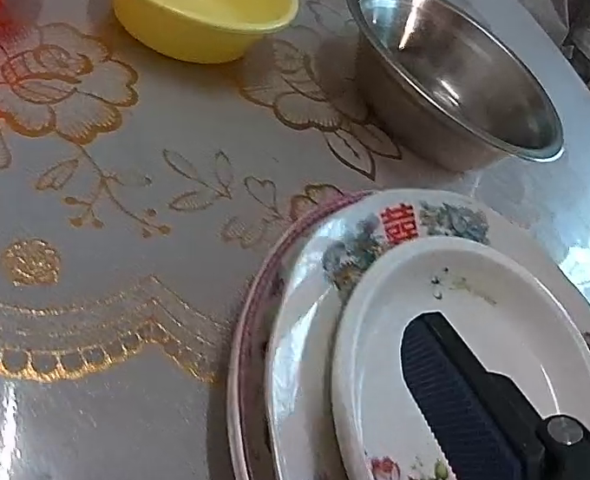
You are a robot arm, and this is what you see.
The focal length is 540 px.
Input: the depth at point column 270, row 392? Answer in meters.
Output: Around 0.148 m.
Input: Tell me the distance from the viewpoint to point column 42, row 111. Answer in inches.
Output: Around 8.6 in.
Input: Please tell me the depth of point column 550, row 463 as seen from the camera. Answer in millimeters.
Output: Around 79 mm.
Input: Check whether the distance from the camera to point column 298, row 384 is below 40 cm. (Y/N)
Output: Y.
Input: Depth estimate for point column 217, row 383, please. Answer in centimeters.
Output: Around 19.0 cm.
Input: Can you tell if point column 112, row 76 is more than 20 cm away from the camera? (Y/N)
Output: Y.
